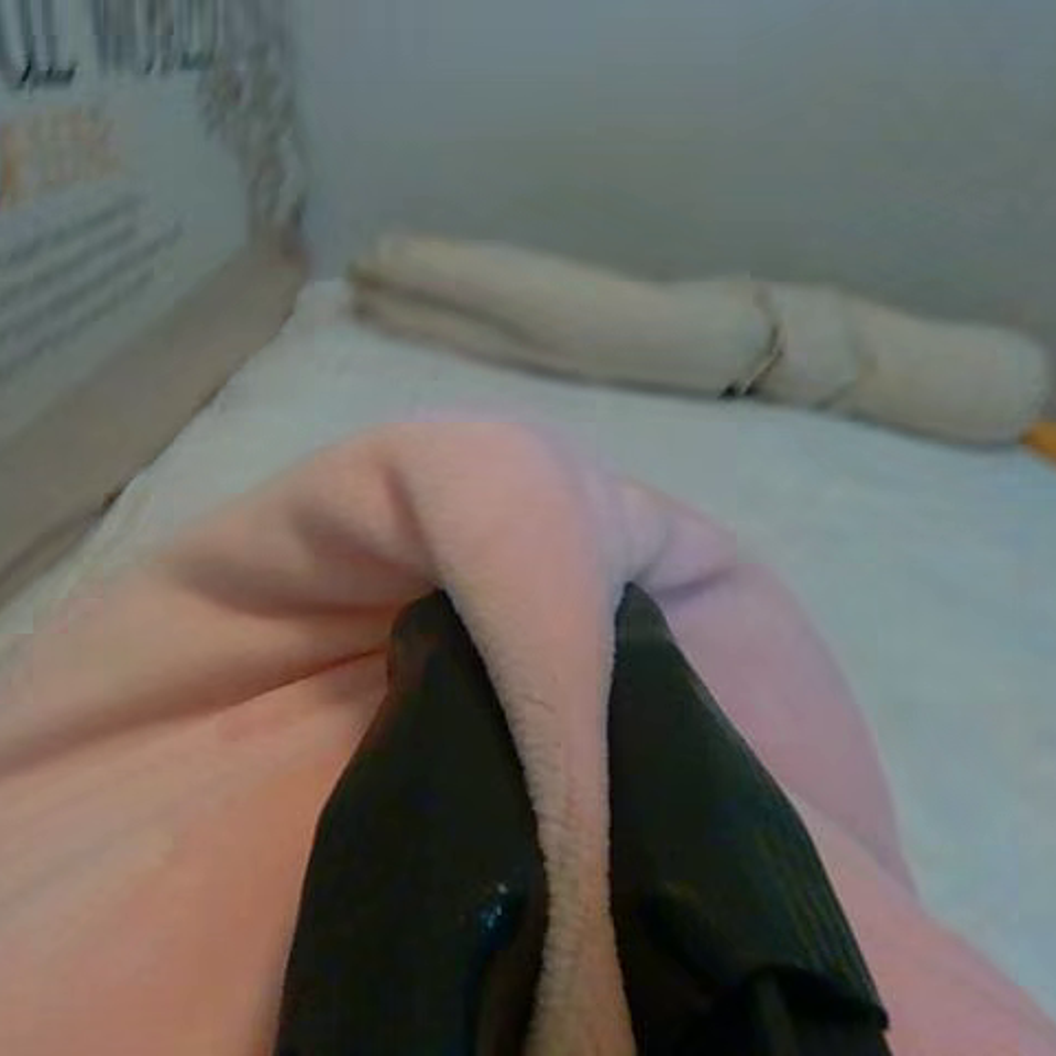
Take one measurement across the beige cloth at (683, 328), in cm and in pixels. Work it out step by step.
Actual size ~ 84.4 cm
Edge pixels: (352, 273), (1048, 390)
Apparent size = sqrt((1048 - 352)**2 + (390 - 273)**2) = 706 px
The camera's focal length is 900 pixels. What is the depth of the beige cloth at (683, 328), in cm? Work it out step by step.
Depth = focal length * actual size / apparent size = 900 * 84.4 / 706 = 107.6 cm
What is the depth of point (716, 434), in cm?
95.4
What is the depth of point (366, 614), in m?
0.11
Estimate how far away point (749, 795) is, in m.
0.06
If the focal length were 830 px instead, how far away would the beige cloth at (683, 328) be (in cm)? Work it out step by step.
Depth = focal length * actual size / apparent size = 830 * 84.4 / 706 = 99.2 cm
